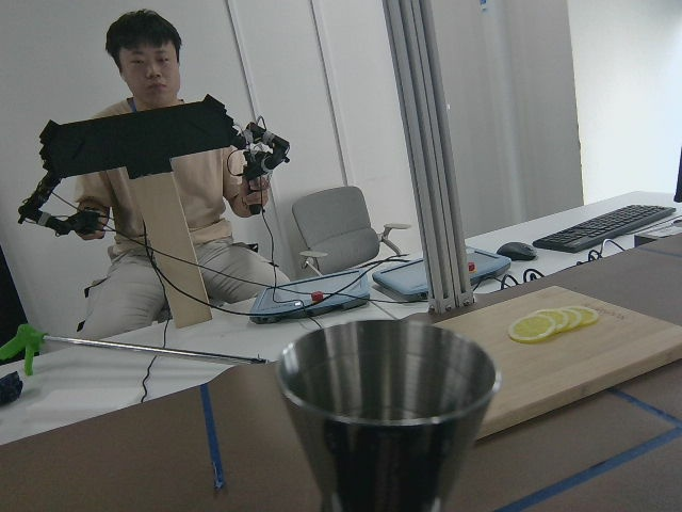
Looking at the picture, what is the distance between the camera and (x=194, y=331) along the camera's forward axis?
1232mm

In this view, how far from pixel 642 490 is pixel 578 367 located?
0.17 meters

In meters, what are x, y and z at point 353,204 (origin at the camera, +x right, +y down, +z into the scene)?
(0.063, -0.296, 2.692)

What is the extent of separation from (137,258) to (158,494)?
4.148 ft

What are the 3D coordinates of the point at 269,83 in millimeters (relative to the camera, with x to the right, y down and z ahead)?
(-371, -897, 2540)

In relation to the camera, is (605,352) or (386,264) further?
(386,264)

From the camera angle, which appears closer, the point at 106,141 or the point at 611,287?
the point at 611,287

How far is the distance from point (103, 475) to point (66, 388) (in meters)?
0.59

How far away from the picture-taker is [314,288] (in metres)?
1.28

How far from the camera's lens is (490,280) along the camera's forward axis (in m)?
1.19

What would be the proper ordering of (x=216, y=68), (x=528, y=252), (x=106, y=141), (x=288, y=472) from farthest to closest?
(x=216, y=68) → (x=528, y=252) → (x=106, y=141) → (x=288, y=472)

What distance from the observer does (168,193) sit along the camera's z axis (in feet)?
3.99

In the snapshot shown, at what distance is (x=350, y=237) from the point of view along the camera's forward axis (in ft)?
8.68

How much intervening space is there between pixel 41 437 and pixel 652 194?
1859 mm

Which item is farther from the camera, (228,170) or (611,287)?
(228,170)

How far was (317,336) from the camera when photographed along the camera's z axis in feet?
0.90

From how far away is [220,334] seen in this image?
1.18m

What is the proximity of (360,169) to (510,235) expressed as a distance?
138.2 cm

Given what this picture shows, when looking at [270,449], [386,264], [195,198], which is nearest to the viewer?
[270,449]

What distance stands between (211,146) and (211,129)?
1.61 inches

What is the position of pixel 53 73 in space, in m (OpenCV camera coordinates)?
(-1.280, -0.826, 2.196)

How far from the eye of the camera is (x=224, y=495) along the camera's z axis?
0.46 m

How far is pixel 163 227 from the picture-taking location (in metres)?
1.23
